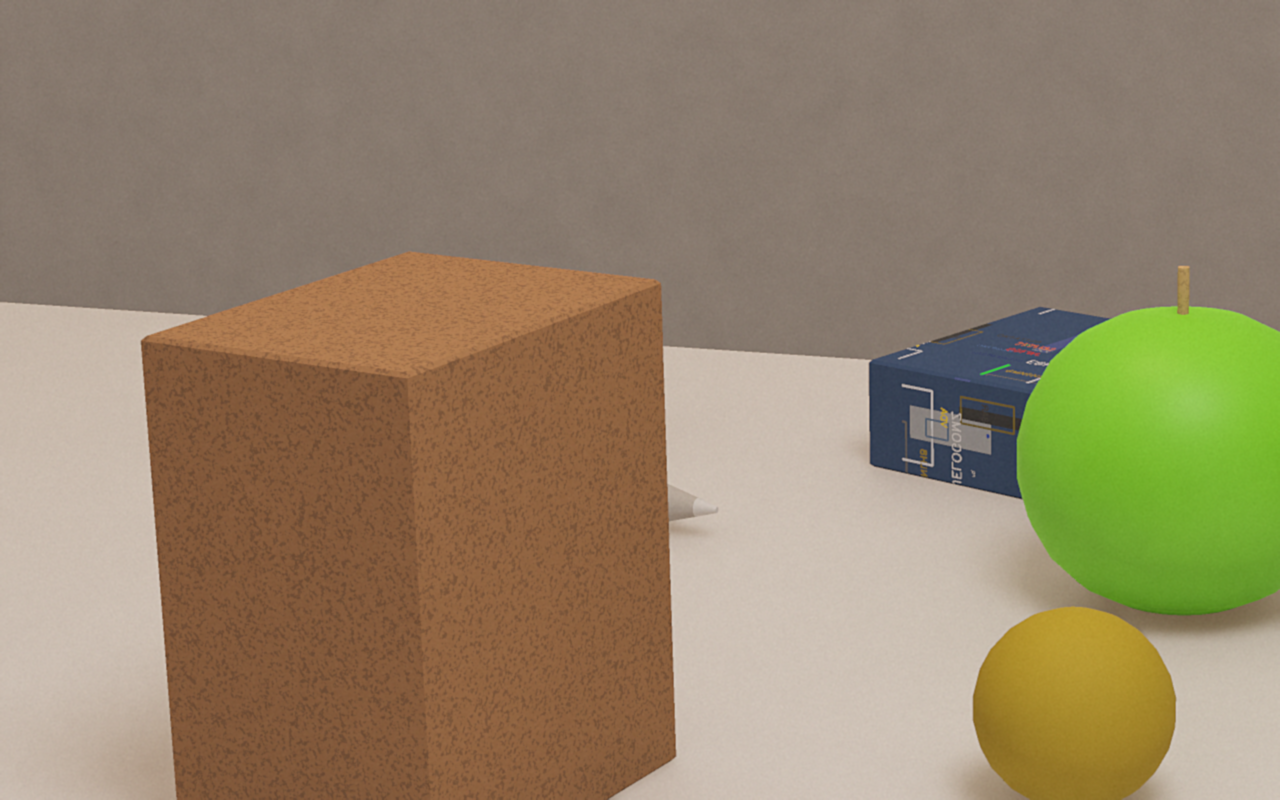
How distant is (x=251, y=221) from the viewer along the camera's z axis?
428.2 centimetres

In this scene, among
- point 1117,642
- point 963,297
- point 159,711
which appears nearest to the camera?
point 1117,642

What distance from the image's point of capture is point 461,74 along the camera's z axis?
13.393 ft

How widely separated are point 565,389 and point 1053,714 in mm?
104

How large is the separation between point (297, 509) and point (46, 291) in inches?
158.58

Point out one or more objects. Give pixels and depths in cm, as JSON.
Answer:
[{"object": "ball", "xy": [1074, 706], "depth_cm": 53.7}]

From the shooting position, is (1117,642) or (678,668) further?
(678,668)

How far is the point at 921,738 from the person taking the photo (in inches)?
23.37

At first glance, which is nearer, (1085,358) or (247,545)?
(247,545)

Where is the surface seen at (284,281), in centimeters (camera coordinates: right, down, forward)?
(-50.2, -16.7, 428.4)

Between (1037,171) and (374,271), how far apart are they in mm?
3258

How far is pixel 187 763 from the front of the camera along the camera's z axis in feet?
1.807

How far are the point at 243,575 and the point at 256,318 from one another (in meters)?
0.046

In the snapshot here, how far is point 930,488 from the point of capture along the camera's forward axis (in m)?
0.755

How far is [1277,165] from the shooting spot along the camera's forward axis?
143.68 inches

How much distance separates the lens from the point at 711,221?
398.2 cm

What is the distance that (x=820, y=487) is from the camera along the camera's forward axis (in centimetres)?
75.9

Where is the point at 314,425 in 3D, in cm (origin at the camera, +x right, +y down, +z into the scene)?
(-5.5, 0.4, 51.4)
